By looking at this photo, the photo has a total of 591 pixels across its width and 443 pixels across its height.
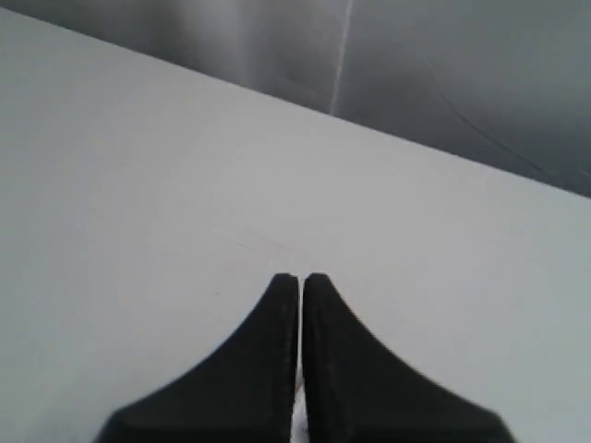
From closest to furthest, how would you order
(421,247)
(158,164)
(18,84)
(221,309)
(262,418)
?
(262,418) < (221,309) < (421,247) < (158,164) < (18,84)

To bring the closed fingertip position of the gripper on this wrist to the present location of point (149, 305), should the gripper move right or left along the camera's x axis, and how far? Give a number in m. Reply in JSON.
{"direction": "left", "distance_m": 0.134}

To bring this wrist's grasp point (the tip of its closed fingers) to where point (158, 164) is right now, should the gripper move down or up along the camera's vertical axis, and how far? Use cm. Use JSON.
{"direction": "up", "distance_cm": 8.0}

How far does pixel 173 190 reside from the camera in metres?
0.516

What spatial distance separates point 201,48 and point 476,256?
546mm

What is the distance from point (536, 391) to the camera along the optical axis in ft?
1.211

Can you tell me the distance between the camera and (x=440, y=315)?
1.361 ft

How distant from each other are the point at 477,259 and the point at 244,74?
18.95 inches

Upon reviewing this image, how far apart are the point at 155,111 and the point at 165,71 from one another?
10.5 centimetres

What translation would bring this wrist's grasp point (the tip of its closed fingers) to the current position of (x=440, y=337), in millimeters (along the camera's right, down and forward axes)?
(126, 84, 280)

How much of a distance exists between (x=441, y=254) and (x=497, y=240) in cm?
6.5

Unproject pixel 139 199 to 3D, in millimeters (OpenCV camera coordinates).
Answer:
(-172, -4, 506)

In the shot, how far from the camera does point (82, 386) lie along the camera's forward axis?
0.362 meters

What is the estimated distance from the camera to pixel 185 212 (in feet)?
1.619

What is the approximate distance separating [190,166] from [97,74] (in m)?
0.265

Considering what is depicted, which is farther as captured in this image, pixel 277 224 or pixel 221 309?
pixel 277 224

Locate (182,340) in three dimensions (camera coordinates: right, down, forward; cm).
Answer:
(-9.7, 11.8, 39.2)

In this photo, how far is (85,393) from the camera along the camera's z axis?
0.358 metres

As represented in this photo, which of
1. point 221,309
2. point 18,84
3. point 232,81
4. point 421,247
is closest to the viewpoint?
point 221,309

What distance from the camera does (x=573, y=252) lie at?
1.540 feet

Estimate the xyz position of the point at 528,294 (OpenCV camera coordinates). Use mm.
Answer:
(220, 87, 433)

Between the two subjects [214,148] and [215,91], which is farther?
[215,91]

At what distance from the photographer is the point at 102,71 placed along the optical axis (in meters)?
0.692

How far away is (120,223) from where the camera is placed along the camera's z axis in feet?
1.577

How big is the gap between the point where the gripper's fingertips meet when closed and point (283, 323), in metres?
0.033

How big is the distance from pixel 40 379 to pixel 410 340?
305 mm

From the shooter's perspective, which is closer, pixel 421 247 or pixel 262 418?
pixel 262 418
